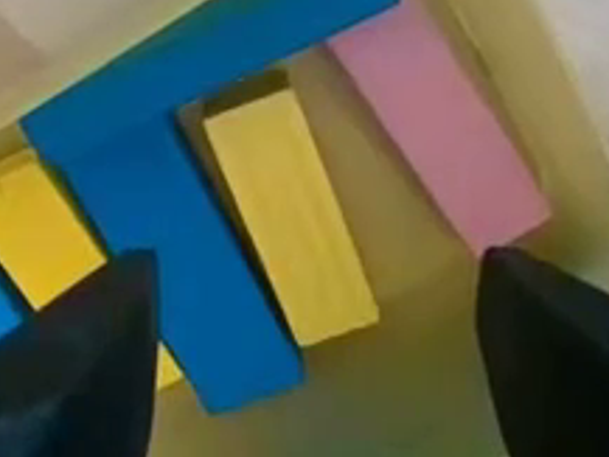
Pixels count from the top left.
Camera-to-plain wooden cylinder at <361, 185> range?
can't see any plain wooden cylinder
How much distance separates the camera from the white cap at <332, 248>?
white cap not visible
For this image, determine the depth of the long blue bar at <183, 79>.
20.3 centimetres
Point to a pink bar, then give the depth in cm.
<436, 124>, 22.8 centimetres
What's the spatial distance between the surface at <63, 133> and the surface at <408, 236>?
10.1 centimetres
